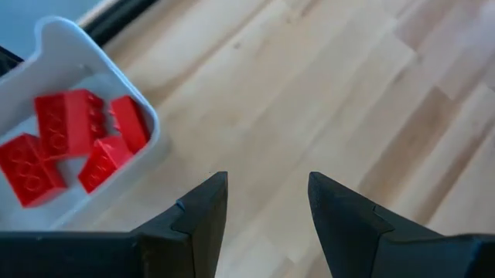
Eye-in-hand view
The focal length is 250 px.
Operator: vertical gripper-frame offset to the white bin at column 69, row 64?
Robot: To line the gripper up with the white bin at column 69, row 64 in its own frame, it must move 4.3cm up.
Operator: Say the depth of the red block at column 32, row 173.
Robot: From where the picture was taken, the red block at column 32, row 173 is about 23.4cm away.
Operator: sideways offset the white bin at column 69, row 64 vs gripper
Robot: For the fingers to line up with the white bin at column 69, row 64, the hand should shift 19.0cm left.
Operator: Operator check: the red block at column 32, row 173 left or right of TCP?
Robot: Aligning the TCP with the red block at column 32, row 173 requires a shift to the left.
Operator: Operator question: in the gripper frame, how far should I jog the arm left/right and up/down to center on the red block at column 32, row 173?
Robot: The in-plane displacement from the gripper axis to the red block at column 32, row 173 amounts to 21.5cm left and 5.3cm down.
